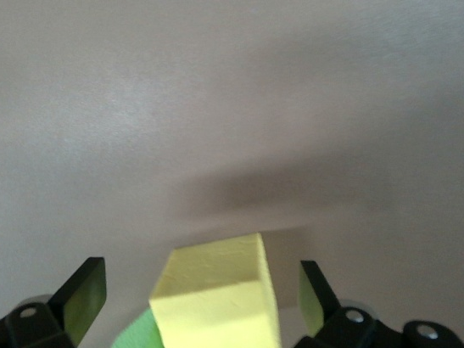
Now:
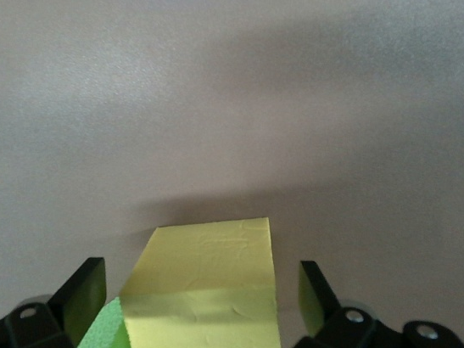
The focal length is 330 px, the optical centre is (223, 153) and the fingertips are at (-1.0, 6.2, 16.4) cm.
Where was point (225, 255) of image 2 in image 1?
[225, 264]
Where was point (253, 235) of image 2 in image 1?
[247, 247]
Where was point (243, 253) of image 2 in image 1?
[239, 261]
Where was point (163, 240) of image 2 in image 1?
[179, 258]
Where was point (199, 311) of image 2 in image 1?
[209, 307]
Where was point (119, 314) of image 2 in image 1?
[151, 315]
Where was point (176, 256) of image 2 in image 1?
[190, 269]
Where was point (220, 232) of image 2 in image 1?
[222, 247]
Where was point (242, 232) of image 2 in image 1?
[238, 246]
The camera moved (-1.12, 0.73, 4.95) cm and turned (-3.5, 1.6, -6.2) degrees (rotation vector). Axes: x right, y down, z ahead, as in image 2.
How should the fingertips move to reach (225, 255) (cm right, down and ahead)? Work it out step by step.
Match in image 1: (225, 264)
Lens distortion: small
With the camera's turn undone = (225, 264) rotated by (3.5, -1.6, 6.2) degrees = (205, 241)
Disparity in x = 205 - 225 = -20 px
Pixels from centre = 205 - 223 = -18 px
Depth = (focal length * move right - pixels from centre * move ahead) / disparity = (330 * (-1.12) - (-18) * 4.95) / (-20) = (-369.6 - (-89.1)) / (-20) = -280.5 / (-20) = 14.0 cm
Right of the camera = (x - centre x) * depth / focal length = (225 - 223) * 14.0 / 330 = 0.1 cm
Down from the camera = (y - centre y) * depth / focal length = (255 - 153) * 14.0 / 330 = 4.3 cm
From the fingertips = (right, down, depth) - fingertips = (0.1, 4.3, 14.0) - (-1.0, 6.2, 16.4) = (1.1, -1.9, -2.4) cm
Is that point where the fingertips would close? no
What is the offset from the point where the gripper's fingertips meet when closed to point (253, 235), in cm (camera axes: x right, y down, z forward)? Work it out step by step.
Match in image 1: (247, 247)
Lens distortion: small
With the camera's turn undone = (247, 247) rotated by (3.5, -1.6, 6.2) degrees = (228, 227)
Disparity in x = 228 - 253 = -25 px
Pixels from centre = 228 - 223 = 5 px
Depth = (focal length * move right - pixels from centre * move ahead) / disparity = (330 * (-1.12) - 5 * 4.95) / (-25) = (-369.6 - 24.75) / (-25) = -394.35 / (-25) = 15.8 cm
Right of the camera = (x - centre x) * depth / focal length = (253 - 223) * 15.8 / 330 = 1.4 cm
Down from the camera = (y - centre y) * depth / focal length = (235 - 153) * 15.8 / 330 = 3.9 cm
From the fingertips = (right, down, depth) - fingertips = (1.4, 3.9, 15.8) - (-1.0, 6.2, 16.4) = (2.4, -2.3, -0.6) cm
Is that point where the fingertips would close? no
